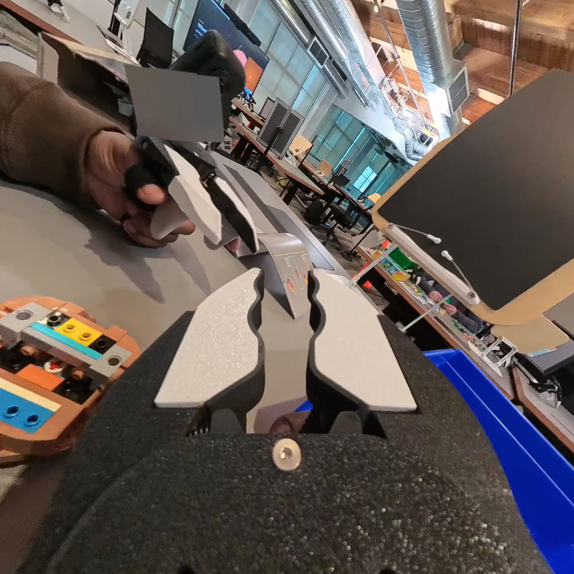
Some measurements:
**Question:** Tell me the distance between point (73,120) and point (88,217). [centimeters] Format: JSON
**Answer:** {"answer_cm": 8.7}

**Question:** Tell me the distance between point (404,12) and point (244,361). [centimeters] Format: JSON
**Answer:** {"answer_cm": 416.0}

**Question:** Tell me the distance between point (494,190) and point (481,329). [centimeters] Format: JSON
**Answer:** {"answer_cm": 182.5}

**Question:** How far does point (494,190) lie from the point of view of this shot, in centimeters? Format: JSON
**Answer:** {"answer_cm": 43.0}

